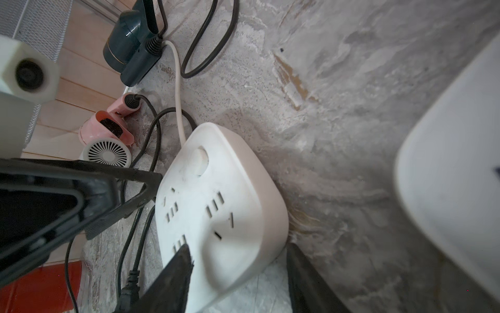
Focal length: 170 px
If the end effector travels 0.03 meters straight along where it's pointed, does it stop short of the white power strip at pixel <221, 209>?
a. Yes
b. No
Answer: b
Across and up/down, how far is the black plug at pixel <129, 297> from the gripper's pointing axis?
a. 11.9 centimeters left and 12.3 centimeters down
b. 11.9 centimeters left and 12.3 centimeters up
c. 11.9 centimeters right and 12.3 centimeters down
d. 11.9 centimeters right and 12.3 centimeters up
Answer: a
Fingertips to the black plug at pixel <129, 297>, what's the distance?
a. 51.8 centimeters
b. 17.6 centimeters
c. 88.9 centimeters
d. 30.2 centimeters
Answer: b
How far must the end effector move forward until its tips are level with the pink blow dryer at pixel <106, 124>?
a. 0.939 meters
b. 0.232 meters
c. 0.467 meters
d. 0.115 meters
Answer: b
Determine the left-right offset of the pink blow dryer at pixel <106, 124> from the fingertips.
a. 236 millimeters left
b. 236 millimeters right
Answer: a
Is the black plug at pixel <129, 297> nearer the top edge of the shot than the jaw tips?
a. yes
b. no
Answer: b
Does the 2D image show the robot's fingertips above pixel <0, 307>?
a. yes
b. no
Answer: a
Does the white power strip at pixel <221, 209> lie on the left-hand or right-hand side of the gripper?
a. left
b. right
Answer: a
